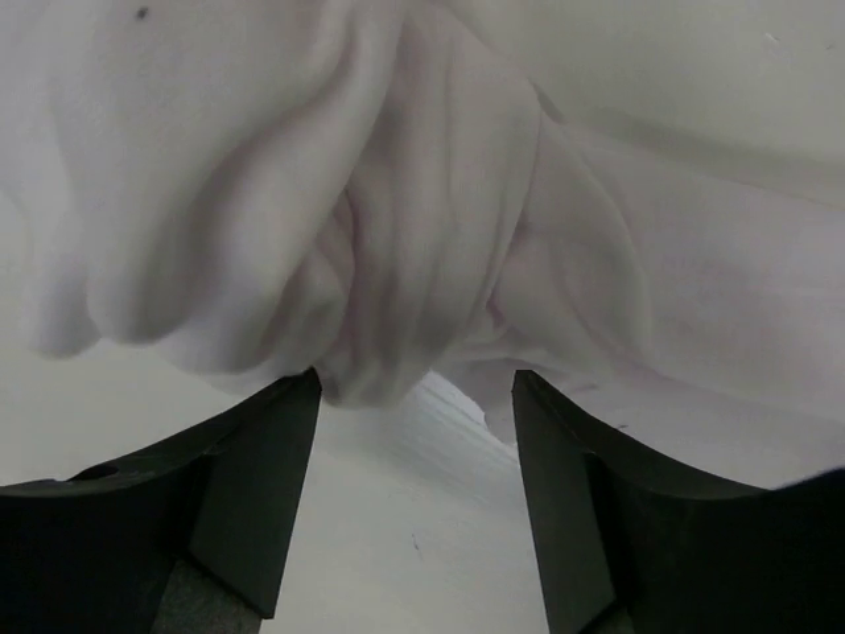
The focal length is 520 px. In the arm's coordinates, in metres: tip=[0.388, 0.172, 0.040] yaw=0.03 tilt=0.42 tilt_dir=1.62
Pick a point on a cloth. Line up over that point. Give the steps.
Cloth: pixel (266, 190)
Spot straight below the gripper: (413, 379)
Offset right in the image ≈ -0.023 m
Offset up in the image ≈ 0.062 m
Image right, in the arm's axes = (cos(yaw), sin(yaw)) = (cos(0.03), sin(0.03)) = (1.000, 0.030)
Image up, in the arm's axes = (-sin(yaw), cos(yaw)) = (-0.030, 1.000)
Move = offset right × image right + offset up × image up = -0.023 × (1.000, 0.030) + 0.062 × (-0.030, 1.000) = (-0.025, 0.061) m
Goal = tip + move = (0.388, 0.172) + (-0.025, 0.061) = (0.363, 0.233) m
Distance to move = √((-0.025)² + 0.061²) = 0.066 m
Lined up to begin with (within 0.02 m)? 0.066 ≥ 0.02, so no
